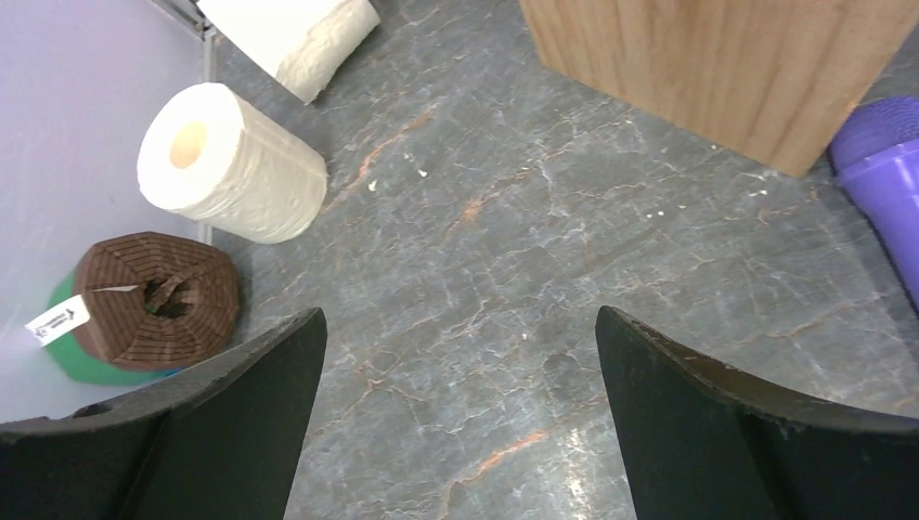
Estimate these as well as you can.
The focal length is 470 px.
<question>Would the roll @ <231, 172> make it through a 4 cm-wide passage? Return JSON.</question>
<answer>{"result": false}</answer>
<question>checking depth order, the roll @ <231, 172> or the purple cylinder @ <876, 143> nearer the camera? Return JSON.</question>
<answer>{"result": "purple cylinder"}</answer>
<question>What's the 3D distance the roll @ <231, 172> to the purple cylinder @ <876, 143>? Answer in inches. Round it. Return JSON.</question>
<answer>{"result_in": 15}</answer>
